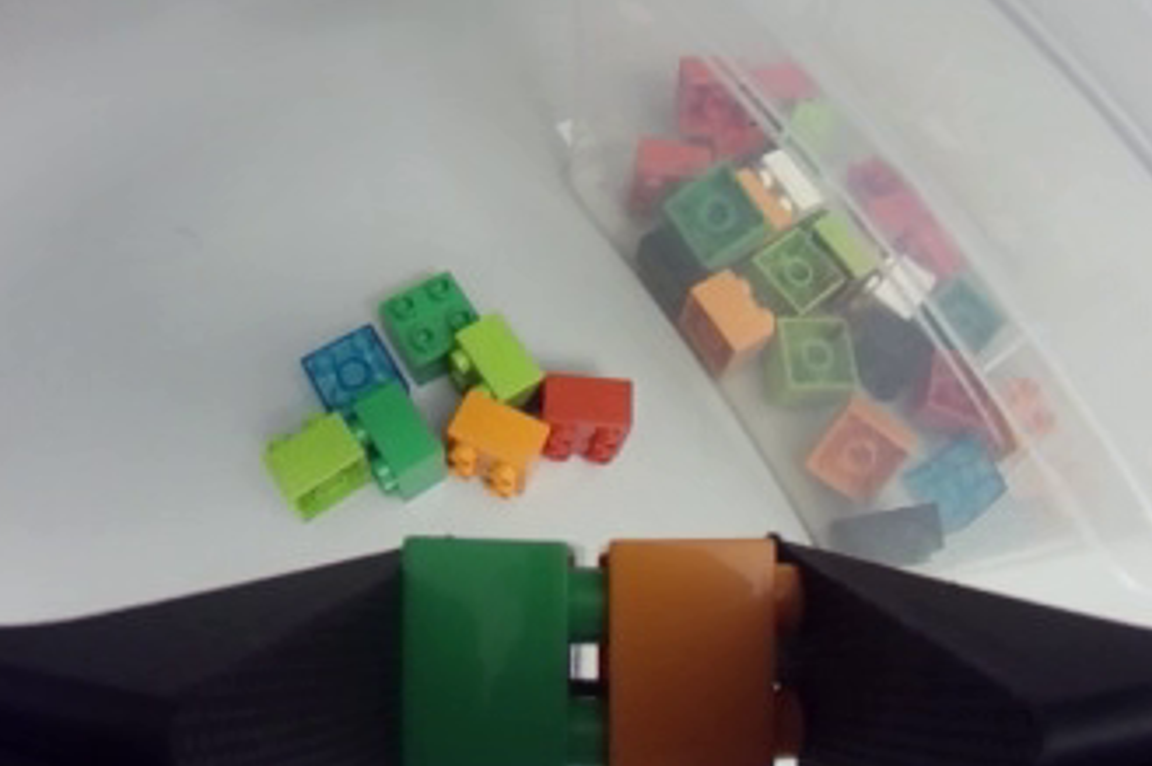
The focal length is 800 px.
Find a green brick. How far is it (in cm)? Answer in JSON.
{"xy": [428, 309], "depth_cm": 29.9}
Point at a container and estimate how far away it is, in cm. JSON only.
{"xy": [905, 194], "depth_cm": 15.7}
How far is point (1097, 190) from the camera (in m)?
0.277
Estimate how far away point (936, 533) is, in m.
0.221
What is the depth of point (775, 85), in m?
0.175
